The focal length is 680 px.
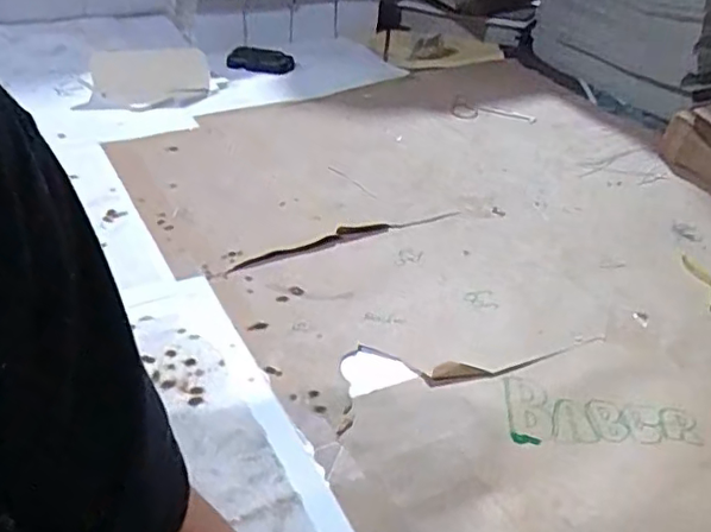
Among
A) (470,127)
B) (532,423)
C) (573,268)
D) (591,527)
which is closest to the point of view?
(591,527)

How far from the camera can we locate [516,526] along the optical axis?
0.453 m

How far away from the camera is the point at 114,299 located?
0.312 metres

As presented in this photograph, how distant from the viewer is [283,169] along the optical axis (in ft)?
2.859

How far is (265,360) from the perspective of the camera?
0.578 m

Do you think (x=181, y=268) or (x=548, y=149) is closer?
(x=181, y=268)

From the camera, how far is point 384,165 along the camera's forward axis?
88.3 centimetres

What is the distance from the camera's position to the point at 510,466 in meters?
0.488

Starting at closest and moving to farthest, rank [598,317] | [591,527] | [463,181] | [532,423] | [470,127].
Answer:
[591,527], [532,423], [598,317], [463,181], [470,127]

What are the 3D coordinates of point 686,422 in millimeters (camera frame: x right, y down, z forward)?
(254, 120, 524)

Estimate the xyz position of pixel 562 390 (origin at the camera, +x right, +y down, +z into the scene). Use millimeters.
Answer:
(167, 100, 549)

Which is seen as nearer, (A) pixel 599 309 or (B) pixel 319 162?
(A) pixel 599 309

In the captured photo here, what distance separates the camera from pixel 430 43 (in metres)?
1.266

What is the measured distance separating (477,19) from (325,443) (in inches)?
41.03

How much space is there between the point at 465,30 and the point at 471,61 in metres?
0.134

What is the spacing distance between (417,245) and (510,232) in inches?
4.36

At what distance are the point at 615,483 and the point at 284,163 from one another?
0.569 meters

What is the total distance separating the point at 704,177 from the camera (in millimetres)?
871

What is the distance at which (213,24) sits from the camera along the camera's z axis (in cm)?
129.5

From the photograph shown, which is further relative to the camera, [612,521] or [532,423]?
[532,423]

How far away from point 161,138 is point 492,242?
485mm

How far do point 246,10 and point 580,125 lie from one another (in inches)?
25.62

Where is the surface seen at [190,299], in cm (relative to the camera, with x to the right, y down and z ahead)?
(-15.6, 3.2, 64.5)
